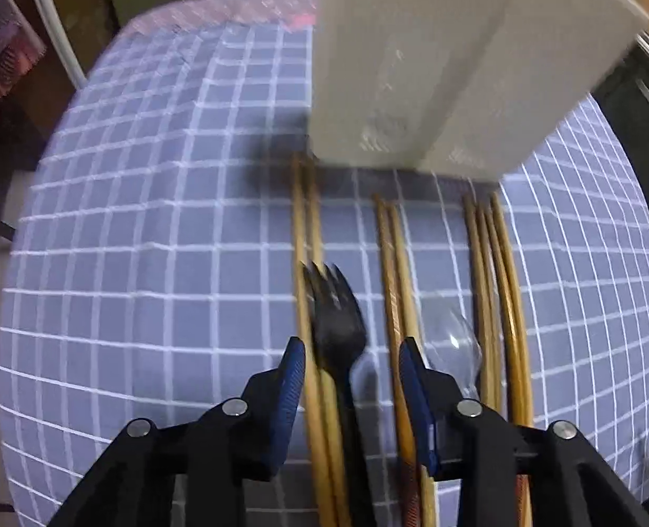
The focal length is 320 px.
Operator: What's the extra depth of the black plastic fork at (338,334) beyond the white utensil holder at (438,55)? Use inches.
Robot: approximately 1.8 inches
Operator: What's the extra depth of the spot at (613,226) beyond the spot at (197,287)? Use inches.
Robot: approximately 1.5 inches
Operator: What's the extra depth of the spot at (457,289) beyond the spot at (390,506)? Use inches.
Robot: approximately 1.7 inches
